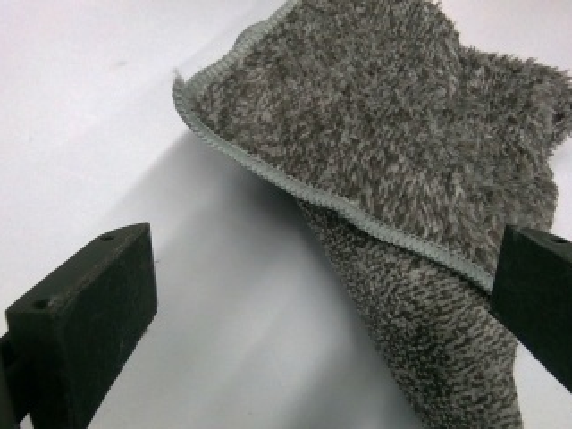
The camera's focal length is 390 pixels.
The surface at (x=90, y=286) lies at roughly 6.8 cm from the camera.
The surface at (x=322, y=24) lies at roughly 17.0 cm from the camera.
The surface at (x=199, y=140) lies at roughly 17.6 cm from the camera.
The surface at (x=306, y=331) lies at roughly 14.2 cm from the camera.
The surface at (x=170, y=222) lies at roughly 15.8 cm from the camera.
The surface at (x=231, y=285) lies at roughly 14.8 cm from the camera.
